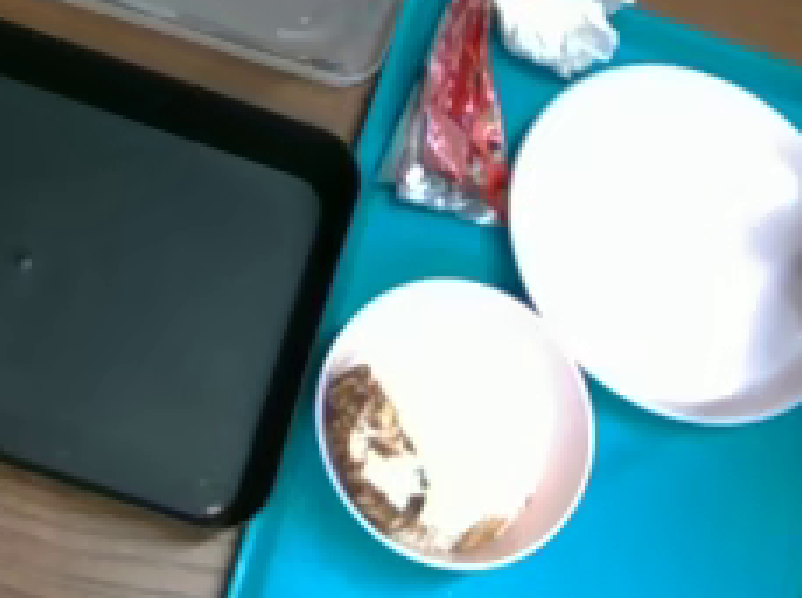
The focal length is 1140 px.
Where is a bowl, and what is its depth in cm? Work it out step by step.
Pixel: (446, 340)
Endpoints: (455, 281), (455, 568)
Size in the image = 568 - 281 = 287 px
Real size: about 12.0 cm
Depth = focal length * real size / size in the image = 1140 * 12.0 / 287 = 47.7 cm
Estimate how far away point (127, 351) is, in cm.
50.8
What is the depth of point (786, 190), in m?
0.59
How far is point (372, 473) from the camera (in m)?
0.48
